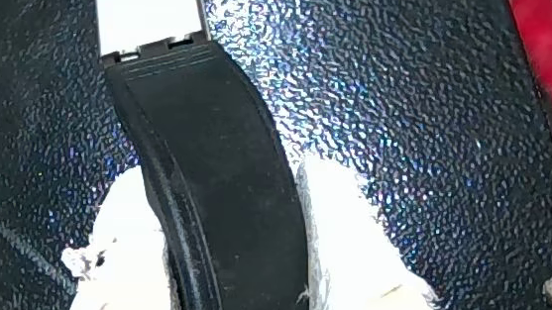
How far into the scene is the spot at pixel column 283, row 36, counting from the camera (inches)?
5.9
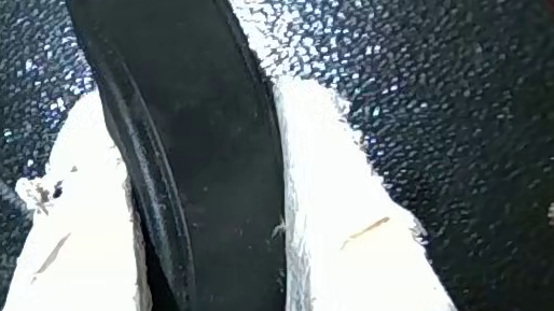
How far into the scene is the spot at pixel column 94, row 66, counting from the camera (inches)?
4.5
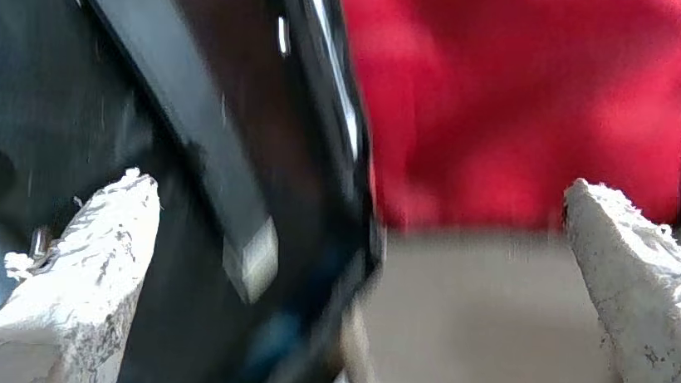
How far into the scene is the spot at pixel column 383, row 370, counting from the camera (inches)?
23.6
